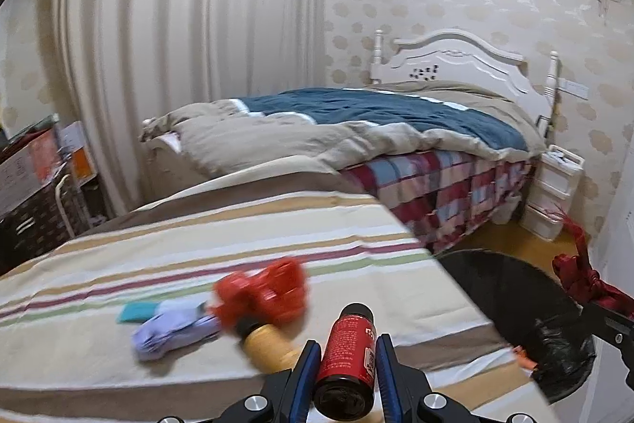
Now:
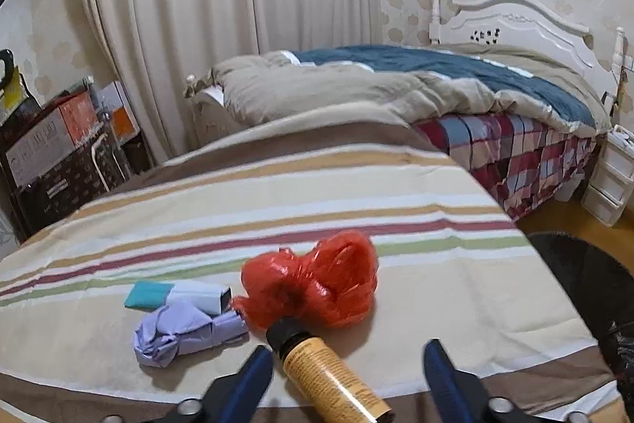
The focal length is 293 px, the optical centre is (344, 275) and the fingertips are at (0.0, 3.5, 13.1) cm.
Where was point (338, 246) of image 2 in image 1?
[279, 265]
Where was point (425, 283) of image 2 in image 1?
[346, 290]
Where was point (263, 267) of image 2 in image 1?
[228, 283]
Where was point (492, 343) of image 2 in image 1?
[398, 326]
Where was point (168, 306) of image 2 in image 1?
[158, 316]
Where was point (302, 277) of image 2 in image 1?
[256, 288]
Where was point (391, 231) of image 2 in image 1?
[321, 257]
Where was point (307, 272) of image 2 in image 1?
[260, 284]
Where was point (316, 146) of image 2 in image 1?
[264, 194]
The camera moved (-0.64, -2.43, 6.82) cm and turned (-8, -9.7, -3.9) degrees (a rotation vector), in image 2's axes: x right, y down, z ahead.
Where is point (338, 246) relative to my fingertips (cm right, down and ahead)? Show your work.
In image 1: (279, 265)
Lens distortion: small
With the camera's turn undone = (279, 265) rotated by (8, 9.7, 3.9) degrees = (331, 221)
Shift in y = 221 - 246 = -25 px
Pixels from centre = 221 - 275 = -54 px
Depth = (focal length * move down - pixels from centre * move ahead) / shift = (293 * (-2.43) - (-54) * 6.82) / (-25) = (-711.99 - (-368.28)) / (-25) = -343.71 / (-25) = 13.7 cm
Right of the camera = (x - centre x) * depth / focal length = (338 - 344) * 13.7 / 293 = -0.3 cm
Down from the camera = (y - centre y) * depth / focal length = (246 - 275) * 13.7 / 293 = -1.4 cm
Offset = (right, down, depth) - fingertips = (-0.3, -1.4, 13.7) - (0.0, 3.5, 13.1) = (-0.3, -4.9, 0.6) cm
Between the fingers? no
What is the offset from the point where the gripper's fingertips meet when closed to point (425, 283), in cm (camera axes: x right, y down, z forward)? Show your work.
In image 1: (346, 290)
Lens distortion: small
With the camera's turn undone = (346, 290) rotated by (8, 9.7, 3.9) degrees = (397, 251)
Shift in y = 251 - 283 = -32 px
Pixels from centre = 251 - 275 = -24 px
Depth = (focal length * move down - pixels from centre * move ahead) / shift = (293 * (-2.43) - (-24) * 6.82) / (-32) = (-711.99 - (-163.68)) / (-32) = -548.31 / (-32) = 17.1 cm
Right of the camera ~ 4.9 cm
Down from the camera ~ 0.5 cm
Offset = (right, down, depth) - fingertips = (4.9, 0.5, 17.1) - (0.0, 3.5, 13.1) = (4.9, -3.0, 4.0) cm
Between the fingers? no
